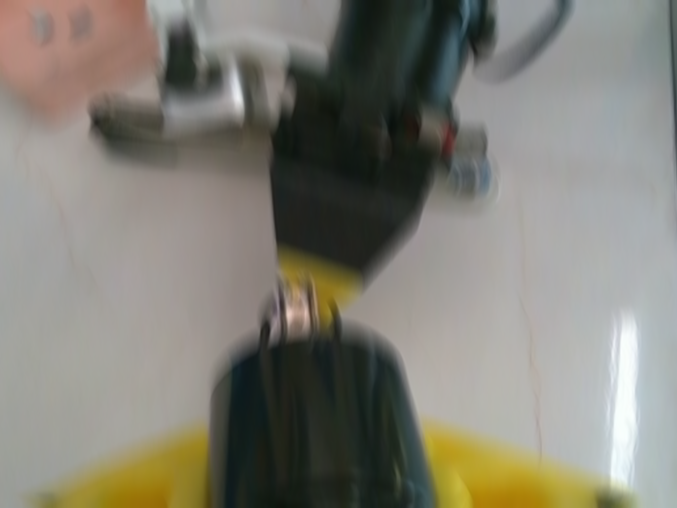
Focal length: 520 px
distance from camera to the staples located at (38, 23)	45.6 centimetres
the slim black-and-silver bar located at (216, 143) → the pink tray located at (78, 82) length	13.7 centimetres
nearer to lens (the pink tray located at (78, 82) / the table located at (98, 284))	the table
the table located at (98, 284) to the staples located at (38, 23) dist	29.2 centimetres
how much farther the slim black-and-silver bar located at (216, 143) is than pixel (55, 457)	7.5 centimetres
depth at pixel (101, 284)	32.3 centimetres
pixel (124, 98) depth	40.9 centimetres
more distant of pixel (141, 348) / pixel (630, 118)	pixel (630, 118)
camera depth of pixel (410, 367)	28.5 centimetres
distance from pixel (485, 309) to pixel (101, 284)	23.7 centimetres
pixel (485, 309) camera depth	29.9 centimetres
